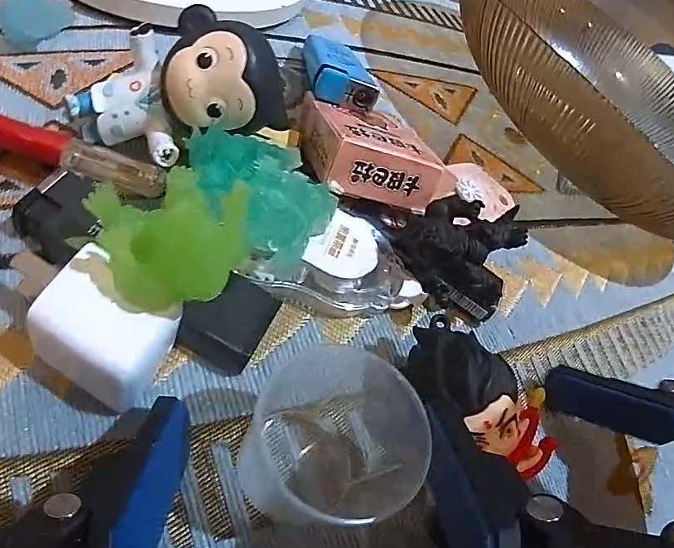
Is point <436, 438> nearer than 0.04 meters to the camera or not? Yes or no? no
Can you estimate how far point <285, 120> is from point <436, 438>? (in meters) 0.110
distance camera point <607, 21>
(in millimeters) 362
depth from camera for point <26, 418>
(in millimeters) 105
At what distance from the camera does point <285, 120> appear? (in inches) 6.4
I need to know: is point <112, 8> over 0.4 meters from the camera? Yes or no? no
